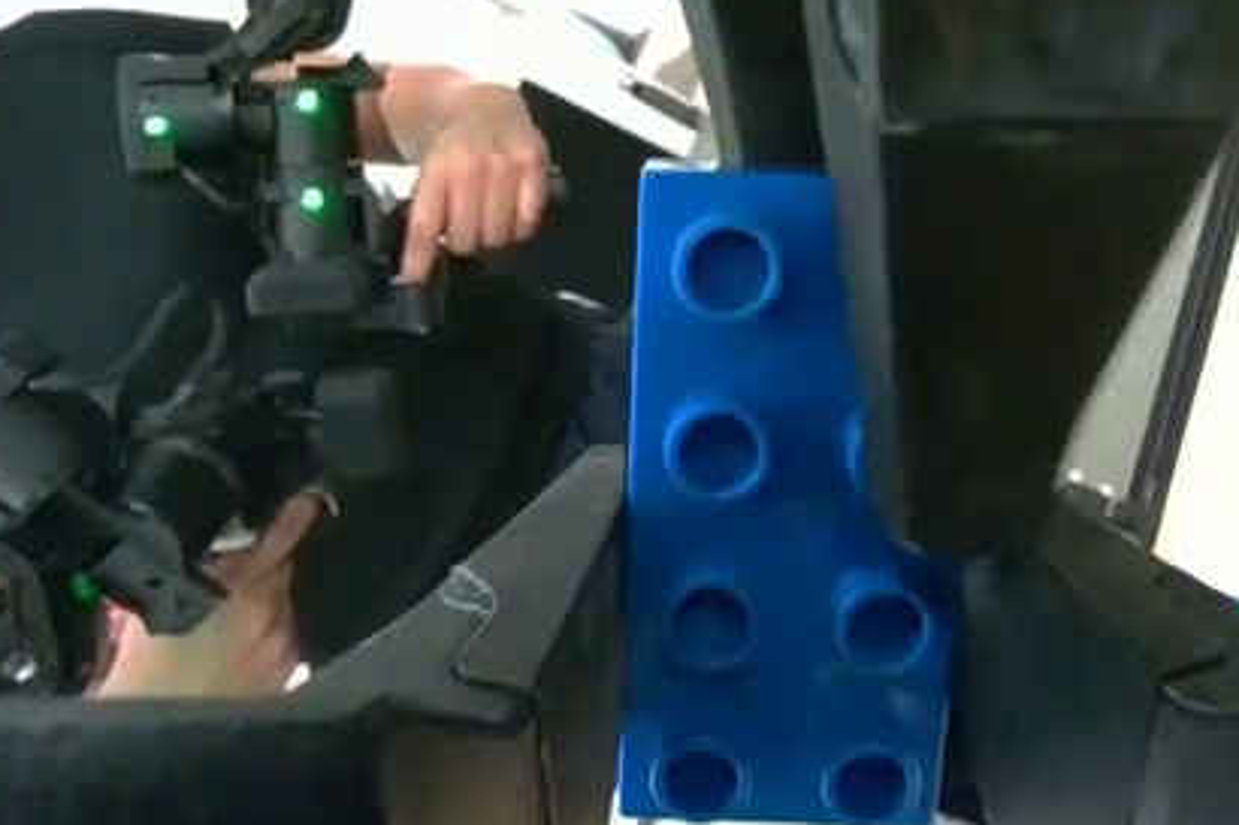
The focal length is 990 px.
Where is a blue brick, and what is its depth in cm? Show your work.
Pixel: (793, 617)
Opposite edges: (784, 820), (803, 177)
Apparent span = √((803 − 784)² + (820 − 177)²) = 643 px
Real span ≈ 6.2 cm
Distance from the camera = focal length × real span / apparent span = 990 × 6.2 / 643 = 9.5 cm
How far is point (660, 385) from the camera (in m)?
0.091
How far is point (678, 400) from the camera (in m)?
0.091
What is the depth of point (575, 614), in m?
0.070
